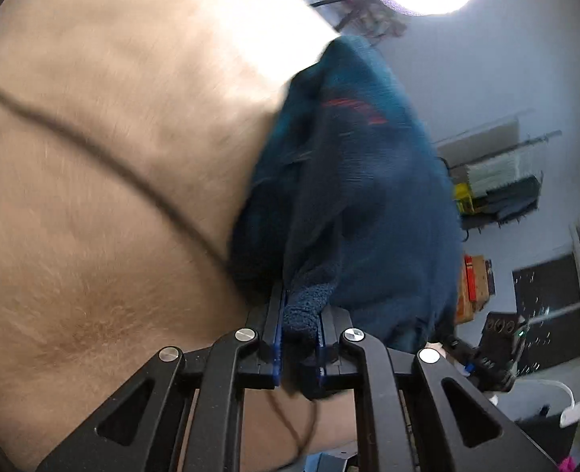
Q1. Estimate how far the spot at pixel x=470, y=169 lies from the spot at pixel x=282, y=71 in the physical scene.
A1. around 232 cm

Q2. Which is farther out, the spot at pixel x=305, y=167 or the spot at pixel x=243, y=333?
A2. the spot at pixel x=305, y=167

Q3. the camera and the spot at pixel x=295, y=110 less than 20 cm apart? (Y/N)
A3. Y

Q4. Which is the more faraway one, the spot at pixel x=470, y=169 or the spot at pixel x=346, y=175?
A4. the spot at pixel x=470, y=169

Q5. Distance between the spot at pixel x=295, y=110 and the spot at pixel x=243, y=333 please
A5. around 14 cm

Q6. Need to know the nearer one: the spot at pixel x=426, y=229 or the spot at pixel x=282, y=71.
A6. the spot at pixel x=426, y=229

